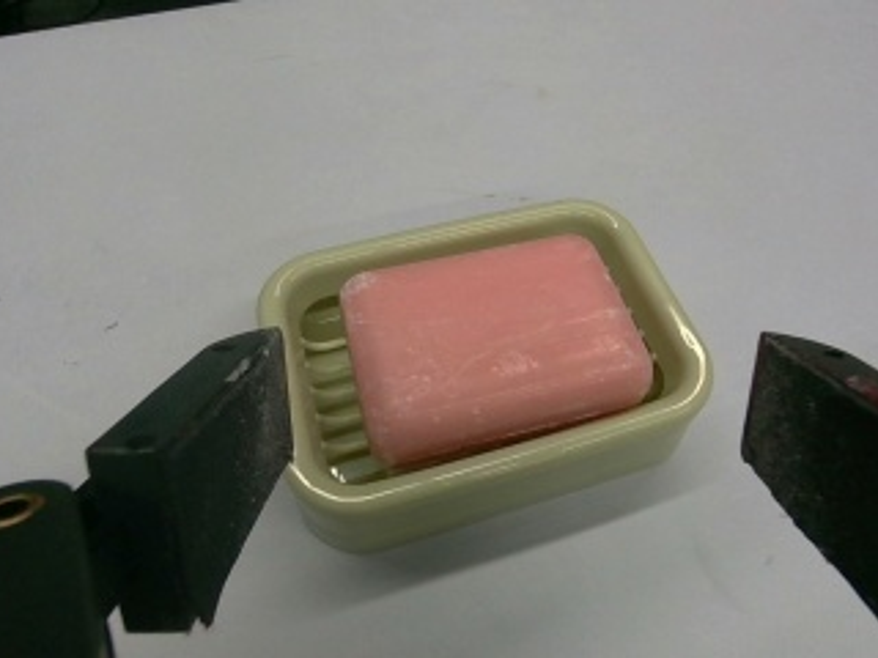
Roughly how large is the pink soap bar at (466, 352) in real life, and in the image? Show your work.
True size ≈ 7.3 cm
Opposite edges: (357, 375), (628, 319)
Size in the image = √((628 - 357)² + (375 - 319)²) = 277 px
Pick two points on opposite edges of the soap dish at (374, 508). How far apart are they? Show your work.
True size ≈ 9.0 cm
Opposite edges: (449, 224), (520, 506)
Size in the image = √((520 - 449)² + (506 - 224)²) = 291 px
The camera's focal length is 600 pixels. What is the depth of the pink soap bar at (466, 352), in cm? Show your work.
Distance from the camera = focal length · true size / size in the image = 600 · 7.3 / 277 = 15.8 cm
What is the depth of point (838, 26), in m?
0.324
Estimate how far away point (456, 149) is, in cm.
25.9
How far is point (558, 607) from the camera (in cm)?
16.3
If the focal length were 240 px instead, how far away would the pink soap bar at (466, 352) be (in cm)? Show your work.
Distance from the camera = focal length · true size / size in the image = 240 · 7.3 / 277 = 6.3 cm
